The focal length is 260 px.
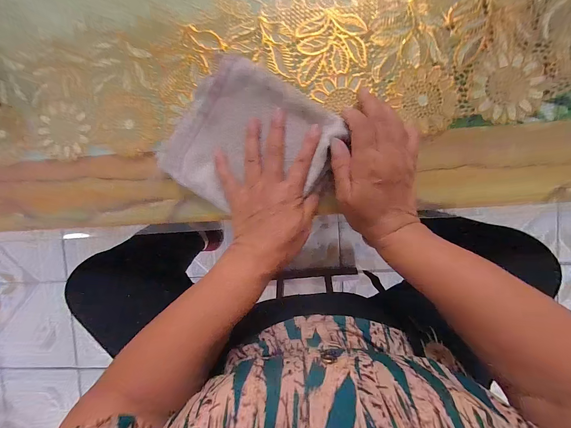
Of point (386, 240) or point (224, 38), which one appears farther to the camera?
point (224, 38)

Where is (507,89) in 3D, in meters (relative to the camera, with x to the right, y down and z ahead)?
(0.243, -0.137, 0.280)

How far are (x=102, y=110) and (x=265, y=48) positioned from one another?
8.51 inches

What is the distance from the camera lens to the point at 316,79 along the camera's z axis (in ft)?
0.981

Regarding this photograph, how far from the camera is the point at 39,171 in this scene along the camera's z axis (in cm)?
32.5

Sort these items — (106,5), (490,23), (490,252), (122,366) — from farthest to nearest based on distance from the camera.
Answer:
1. (490,252)
2. (106,5)
3. (490,23)
4. (122,366)

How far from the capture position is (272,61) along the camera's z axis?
0.301 metres

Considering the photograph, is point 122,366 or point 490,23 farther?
point 490,23

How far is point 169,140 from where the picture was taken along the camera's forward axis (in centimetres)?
30.6

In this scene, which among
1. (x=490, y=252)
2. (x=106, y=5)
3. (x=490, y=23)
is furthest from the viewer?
(x=490, y=252)

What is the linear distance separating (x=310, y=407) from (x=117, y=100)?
378 millimetres

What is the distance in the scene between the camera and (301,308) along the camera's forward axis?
679mm

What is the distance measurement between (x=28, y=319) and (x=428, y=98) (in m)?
1.252

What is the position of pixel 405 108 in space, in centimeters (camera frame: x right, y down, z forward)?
(13.7, -12.0, 29.1)

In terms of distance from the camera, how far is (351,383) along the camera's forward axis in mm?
168

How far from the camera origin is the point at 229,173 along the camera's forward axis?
295 millimetres

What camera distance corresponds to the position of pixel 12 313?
2.745 feet

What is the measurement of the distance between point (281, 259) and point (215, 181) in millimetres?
119

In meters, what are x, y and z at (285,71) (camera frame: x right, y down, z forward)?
(0.000, -0.168, 0.300)

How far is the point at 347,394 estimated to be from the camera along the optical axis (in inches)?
6.36

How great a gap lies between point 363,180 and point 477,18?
22.8cm

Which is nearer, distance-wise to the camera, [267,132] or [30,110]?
[267,132]

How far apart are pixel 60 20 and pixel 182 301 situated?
37.5cm
